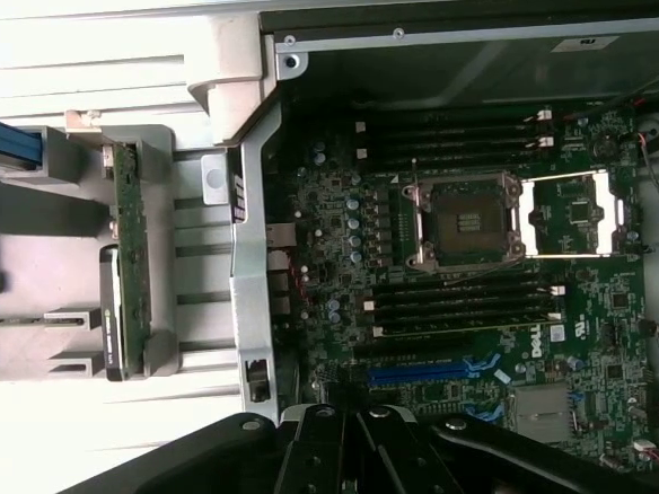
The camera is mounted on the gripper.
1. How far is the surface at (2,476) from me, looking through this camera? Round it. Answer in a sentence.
From the lens, the surface at (2,476) is about 0.37 m away.
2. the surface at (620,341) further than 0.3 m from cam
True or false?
True.
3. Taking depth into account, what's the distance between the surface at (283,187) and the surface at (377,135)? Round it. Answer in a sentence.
Measured in 3D, the distance from the surface at (283,187) to the surface at (377,135) is 0.08 m.
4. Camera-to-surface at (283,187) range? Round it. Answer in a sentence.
The camera is separated from the surface at (283,187) by 0.35 m.
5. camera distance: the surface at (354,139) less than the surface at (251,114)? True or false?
False.
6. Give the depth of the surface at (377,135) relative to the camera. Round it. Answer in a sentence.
The z-distance from the camera to the surface at (377,135) is 0.34 m.
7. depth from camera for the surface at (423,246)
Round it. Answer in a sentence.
The depth of the surface at (423,246) is 0.35 m.
